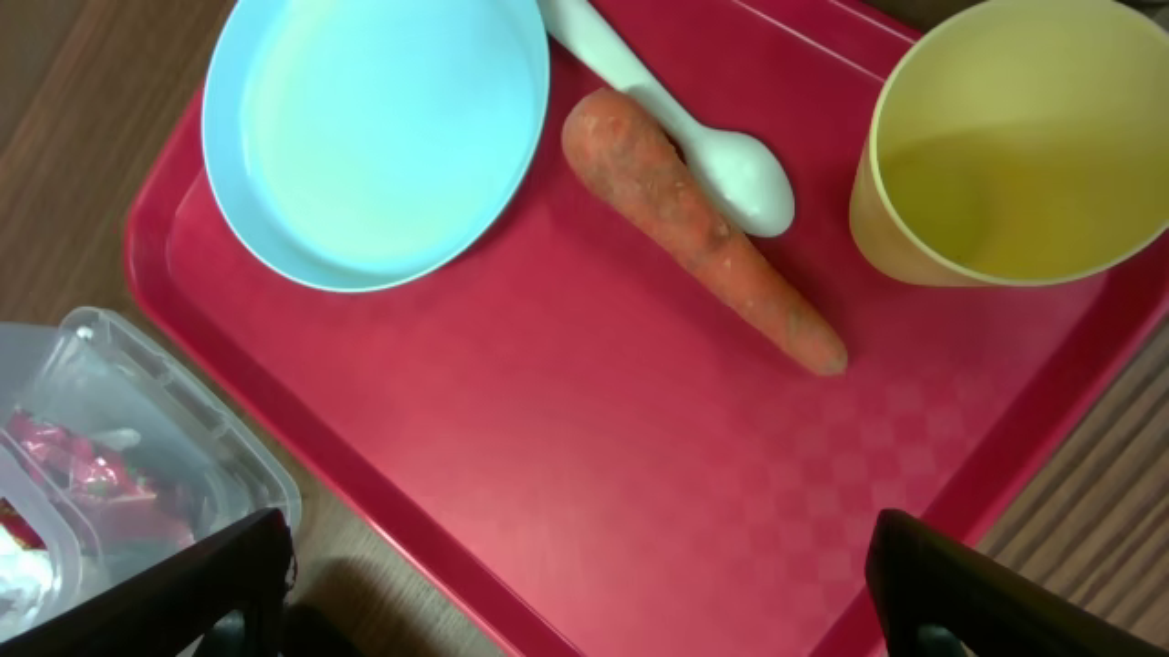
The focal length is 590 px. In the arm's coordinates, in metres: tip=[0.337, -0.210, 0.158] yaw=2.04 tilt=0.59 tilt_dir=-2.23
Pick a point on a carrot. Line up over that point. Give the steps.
Carrot: at (627, 165)
Going straight down, the gripper lands at: (687, 435)
Gap right in the image ~ -0.018 m
Gap up in the image ~ 0.107 m
Image right, in the arm's axes = (cos(yaw), sin(yaw)) = (cos(2.04), sin(2.04)) = (-0.452, 0.892)
Image up, in the arm's axes = (-sin(yaw), cos(yaw)) = (-0.892, -0.452)
Move = gap right * image right + gap up * image up = -0.018 * (-0.452, 0.892) + 0.107 * (-0.892, -0.452) = (-0.087, -0.064) m
New position = tip + move = (0.337, -0.210) + (-0.087, -0.064) = (0.250, -0.274) m
Distance to move = sqrt((-0.087)**2 + (-0.064)**2) = 0.108 m
Lined up to begin with (within 0.02 m)? 0.108 >= 0.02, so no
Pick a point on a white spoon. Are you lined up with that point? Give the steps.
White spoon: at (737, 170)
Going straight down, the gripper lands at: (687, 435)
Gap right in the image ~ 0.023 m
Gap up in the image ~ 0.109 m
Image right, in the arm's axes = (cos(yaw), sin(yaw)) = (cos(2.04), sin(2.04)) = (-0.452, 0.892)
Image up, in the arm's axes = (-sin(yaw), cos(yaw)) = (-0.892, -0.452)
Move = gap right * image right + gap up * image up = 0.023 * (-0.452, 0.892) + 0.109 * (-0.892, -0.452) = (-0.108, -0.029) m
New position = tip + move = (0.337, -0.210) + (-0.108, -0.029) = (0.229, -0.239) m
Distance to move = sqrt((-0.108)**2 + (-0.029)**2) = 0.112 m
Lined up (within 0.02 m)? 0.112 >= 0.02, so no
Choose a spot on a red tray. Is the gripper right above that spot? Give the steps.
Red tray: at (623, 480)
Going straight down, the gripper lands at: (687, 435)
Gap right in the image ~ -0.027 m
Gap up in the image ~ -0.020 m
Image right, in the arm's axes = (cos(yaw), sin(yaw)) = (cos(2.04), sin(2.04)) = (-0.452, 0.892)
Image up, in the arm's axes = (-sin(yaw), cos(yaw)) = (-0.892, -0.452)
Move = gap right * image right + gap up * image up = -0.027 * (-0.452, 0.892) + (-0.020) * (-0.892, -0.452) = (0.030, -0.015) m
New position = tip + move = (0.337, -0.210) + (0.030, -0.015) = (0.367, -0.225) m
Distance to move = sqrt(0.030**2 + (-0.015)**2) = 0.034 m
Lined up (within 0.02 m)? 0.034 >= 0.02, so no
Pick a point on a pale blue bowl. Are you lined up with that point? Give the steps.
Pale blue bowl: at (375, 99)
Going straight down, the gripper lands at: (687, 435)
Gap right in the image ~ -0.152 m
Gap up in the image ~ 0.162 m
Image right, in the arm's axes = (cos(yaw), sin(yaw)) = (cos(2.04), sin(2.04)) = (-0.452, 0.892)
Image up, in the arm's axes = (-sin(yaw), cos(yaw)) = (-0.892, -0.452)
Move = gap right * image right + gap up * image up = -0.152 * (-0.452, 0.892) + 0.162 * (-0.892, -0.452) = (-0.076, -0.209) m
New position = tip + move = (0.337, -0.210) + (-0.076, -0.209) = (0.261, -0.419) m
Distance to move = sqrt((-0.076)**2 + (-0.209)**2) = 0.222 m
Lined up (within 0.02 m)? 0.222 >= 0.02, so no
